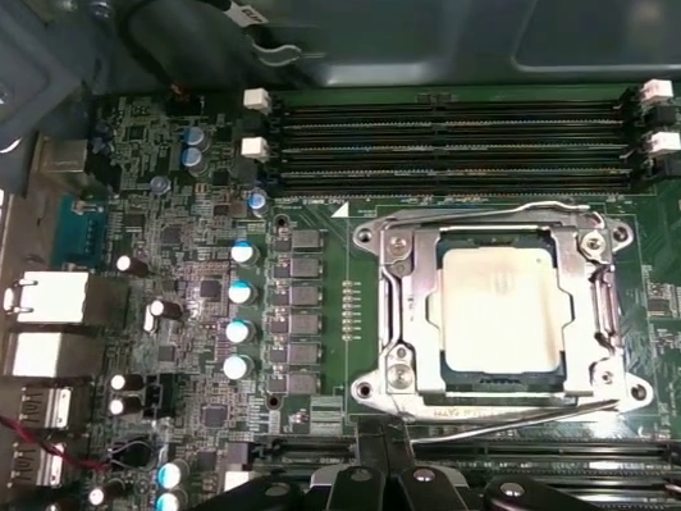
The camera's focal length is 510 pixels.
Operator: Could you estimate how far point column 254, row 365 is from the camera?
Robot: 7.3 in
Operator: Find which of point column 32, row 4 and point column 618, row 389 lies farther from the camera.
Robot: Point column 618, row 389
Operator: camera-to-point column 508, row 91 minus camera-to-point column 56, row 19?
Robot: 2.0 in
